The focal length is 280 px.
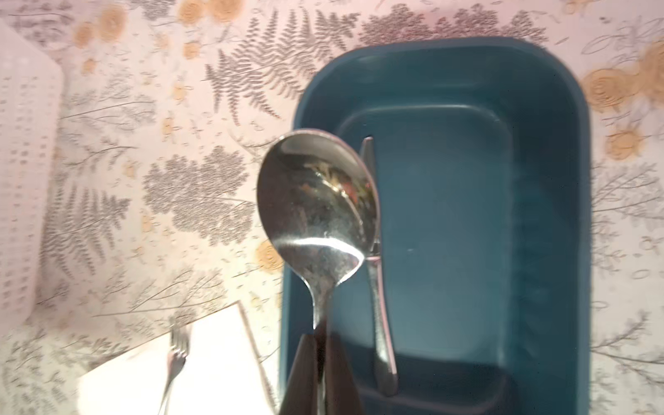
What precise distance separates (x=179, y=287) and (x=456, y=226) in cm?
25.8

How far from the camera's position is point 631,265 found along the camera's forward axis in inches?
7.76

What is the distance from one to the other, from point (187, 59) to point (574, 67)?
33.7 cm

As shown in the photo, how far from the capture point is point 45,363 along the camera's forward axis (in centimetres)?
30.9

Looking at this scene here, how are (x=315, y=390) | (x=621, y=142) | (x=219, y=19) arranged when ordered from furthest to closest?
1. (x=219, y=19)
2. (x=621, y=142)
3. (x=315, y=390)

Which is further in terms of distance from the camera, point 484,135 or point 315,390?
point 484,135

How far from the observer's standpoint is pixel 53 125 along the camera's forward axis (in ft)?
0.999

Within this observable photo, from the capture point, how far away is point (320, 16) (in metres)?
0.245

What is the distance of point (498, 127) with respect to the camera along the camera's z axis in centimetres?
20.8

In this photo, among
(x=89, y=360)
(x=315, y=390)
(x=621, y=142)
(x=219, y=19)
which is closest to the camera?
(x=315, y=390)

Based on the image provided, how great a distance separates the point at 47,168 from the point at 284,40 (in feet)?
0.992

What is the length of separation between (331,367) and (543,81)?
0.181m

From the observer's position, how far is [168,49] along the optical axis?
28.0 centimetres

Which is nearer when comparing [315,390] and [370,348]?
[315,390]

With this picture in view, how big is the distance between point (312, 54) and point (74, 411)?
0.425 m

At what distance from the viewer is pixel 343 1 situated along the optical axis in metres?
0.241

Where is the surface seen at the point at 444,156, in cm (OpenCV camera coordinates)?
(8.7, -3.8, 21.9)

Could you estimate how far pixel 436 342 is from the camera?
0.720 feet

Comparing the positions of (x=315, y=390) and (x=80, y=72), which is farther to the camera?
(x=80, y=72)

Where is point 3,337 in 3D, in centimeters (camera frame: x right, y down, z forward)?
(-39.0, 14.4, 32.4)

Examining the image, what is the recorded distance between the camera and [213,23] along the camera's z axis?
10.58 inches

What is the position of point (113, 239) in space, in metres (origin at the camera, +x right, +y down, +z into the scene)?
(-0.233, 0.032, 0.291)

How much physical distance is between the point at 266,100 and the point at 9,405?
0.441m
